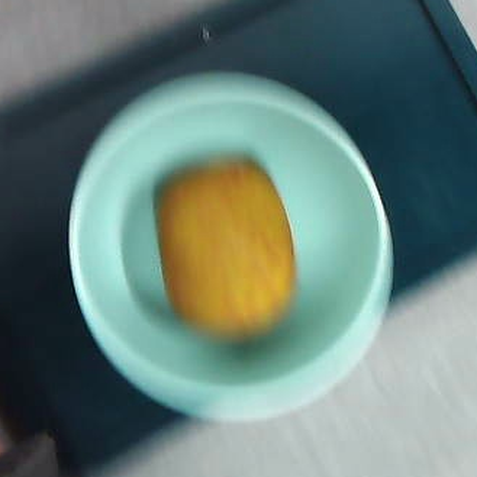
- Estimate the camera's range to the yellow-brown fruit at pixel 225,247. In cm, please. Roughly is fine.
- 26 cm
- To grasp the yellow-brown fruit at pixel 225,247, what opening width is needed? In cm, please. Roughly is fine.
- 5 cm
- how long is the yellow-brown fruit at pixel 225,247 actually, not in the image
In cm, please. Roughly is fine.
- 8 cm
